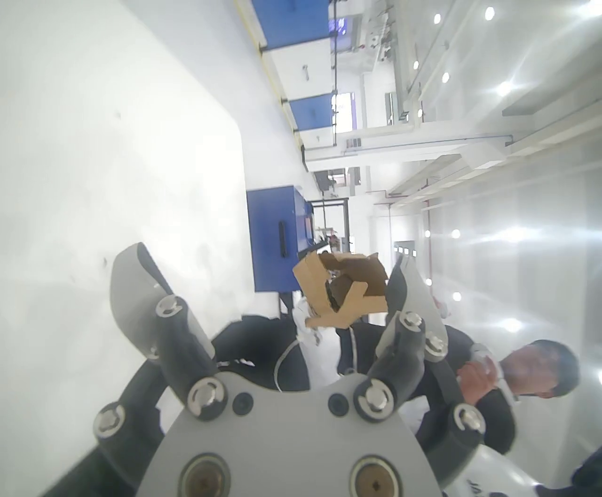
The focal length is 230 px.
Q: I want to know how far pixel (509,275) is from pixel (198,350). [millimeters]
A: 6376 millimeters.
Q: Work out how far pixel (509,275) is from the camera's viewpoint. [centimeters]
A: 447.3 centimeters.
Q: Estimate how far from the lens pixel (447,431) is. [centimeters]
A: 6.2 centimeters.
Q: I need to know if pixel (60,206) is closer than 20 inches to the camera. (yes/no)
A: Yes.
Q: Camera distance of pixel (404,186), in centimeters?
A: 726.9 centimeters.
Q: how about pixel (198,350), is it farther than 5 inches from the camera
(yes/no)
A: No.
